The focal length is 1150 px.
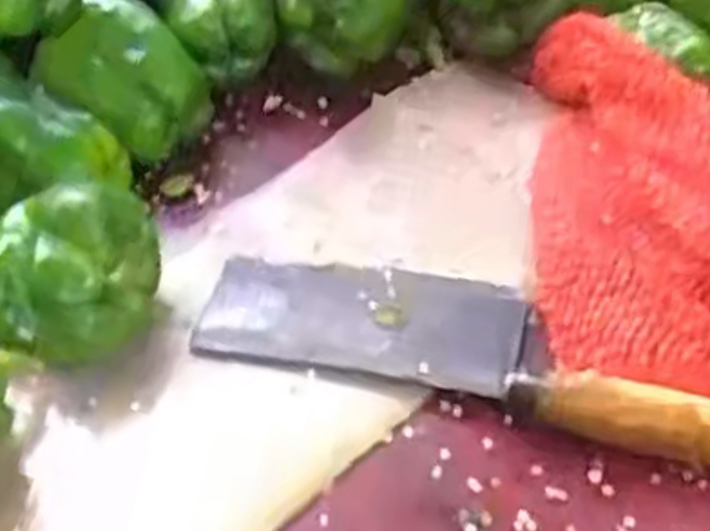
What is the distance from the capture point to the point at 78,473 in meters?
0.58

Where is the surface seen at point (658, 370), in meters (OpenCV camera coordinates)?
(0.141, 0.048, 0.549)

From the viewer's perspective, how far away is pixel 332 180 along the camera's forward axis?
676 millimetres

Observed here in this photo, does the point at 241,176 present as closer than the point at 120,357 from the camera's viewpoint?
No

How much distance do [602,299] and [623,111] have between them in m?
0.13

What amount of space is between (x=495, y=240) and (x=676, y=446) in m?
0.19

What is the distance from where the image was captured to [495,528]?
53.1cm

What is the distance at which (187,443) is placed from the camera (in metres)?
0.58

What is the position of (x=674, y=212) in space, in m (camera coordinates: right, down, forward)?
(0.161, -0.027, 0.593)

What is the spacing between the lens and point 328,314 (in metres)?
0.60

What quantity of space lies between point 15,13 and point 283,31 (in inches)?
6.60

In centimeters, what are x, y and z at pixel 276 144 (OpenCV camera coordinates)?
(-5.0, -7.7, 72.1)

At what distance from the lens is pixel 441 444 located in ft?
1.82

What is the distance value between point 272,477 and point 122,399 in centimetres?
8.6

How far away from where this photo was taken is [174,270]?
0.64m

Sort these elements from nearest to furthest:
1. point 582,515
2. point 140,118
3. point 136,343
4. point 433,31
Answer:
1. point 582,515
2. point 136,343
3. point 140,118
4. point 433,31

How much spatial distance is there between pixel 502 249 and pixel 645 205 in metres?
0.11

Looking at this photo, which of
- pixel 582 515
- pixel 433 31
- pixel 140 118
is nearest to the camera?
pixel 582 515

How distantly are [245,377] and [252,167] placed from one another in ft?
0.56

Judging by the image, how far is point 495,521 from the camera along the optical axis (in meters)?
0.53

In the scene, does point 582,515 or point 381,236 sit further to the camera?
point 381,236

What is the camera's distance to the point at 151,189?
67.7cm

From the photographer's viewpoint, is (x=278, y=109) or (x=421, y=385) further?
(x=278, y=109)
